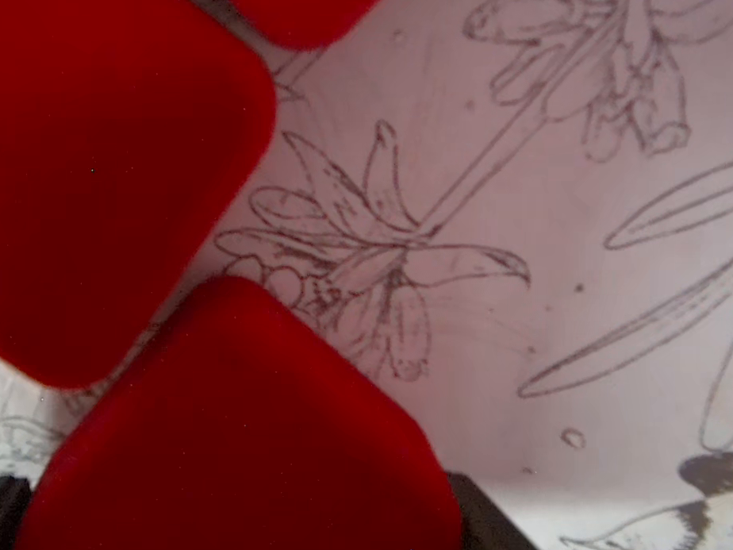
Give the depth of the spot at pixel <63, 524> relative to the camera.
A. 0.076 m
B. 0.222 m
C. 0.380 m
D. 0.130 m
A
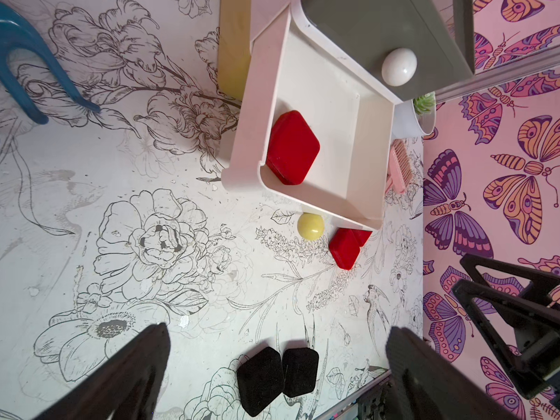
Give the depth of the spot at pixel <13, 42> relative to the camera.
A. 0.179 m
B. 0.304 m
A
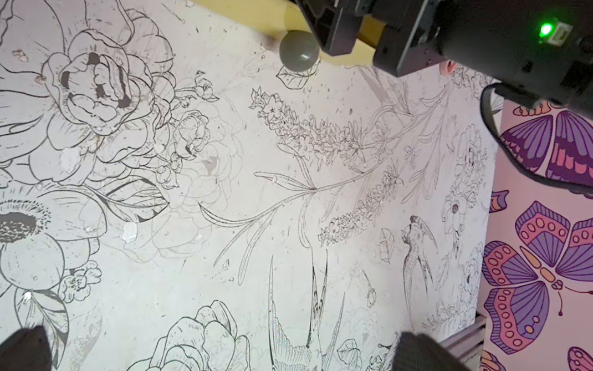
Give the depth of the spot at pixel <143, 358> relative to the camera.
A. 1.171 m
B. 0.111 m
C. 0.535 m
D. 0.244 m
D
